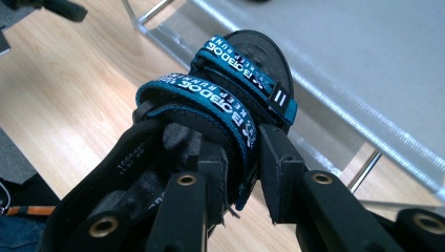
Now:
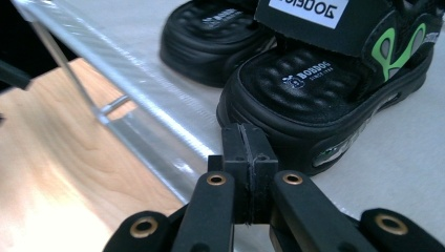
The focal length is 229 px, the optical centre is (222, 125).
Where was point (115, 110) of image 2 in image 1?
[150, 21]
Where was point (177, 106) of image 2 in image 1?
[234, 16]
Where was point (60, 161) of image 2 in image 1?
[115, 63]
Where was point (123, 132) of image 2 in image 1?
[160, 40]
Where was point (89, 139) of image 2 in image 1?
[134, 46]
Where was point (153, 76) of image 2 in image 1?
out of view
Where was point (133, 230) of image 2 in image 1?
on the gripper
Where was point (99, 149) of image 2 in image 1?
[144, 54]
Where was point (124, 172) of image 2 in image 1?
[167, 72]
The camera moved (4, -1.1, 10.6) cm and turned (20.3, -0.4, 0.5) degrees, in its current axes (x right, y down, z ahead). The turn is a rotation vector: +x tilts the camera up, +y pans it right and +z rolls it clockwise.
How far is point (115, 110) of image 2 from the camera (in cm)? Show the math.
Same point in image 1: (150, 21)
Lens distortion: small
Corrected for the turn = (150, 21) rotated by (-20.3, 0.4, -0.5) degrees = (157, 109)
Disparity in x = 157 − 115 = 42 px
Pixels from centre = 157 − 222 = -65 px
Depth = (focal length × move right − pixels from centre × move ahead) / disparity = (229 × 4 − (-65) × 10.6) / 42 = (916 − (-689)) / 42 = 1605 / 42 = 38.2 cm
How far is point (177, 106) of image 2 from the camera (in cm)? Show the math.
Same point in image 1: (234, 16)
Lens distortion: small
Corrected for the turn = (234, 16) rotated by (-20.3, 0.4, -0.5) degrees = (234, 104)
Disparity in x = 234 − 177 = 57 px
Pixels from centre = 234 − 222 = 12 px
Depth = (focal length × move right − pixels from centre × move ahead) / disparity = (229 × 4 − 12 × 10.6) / 57 = (916 − 127.2) / 57 = 788.8 / 57 = 13.8 cm
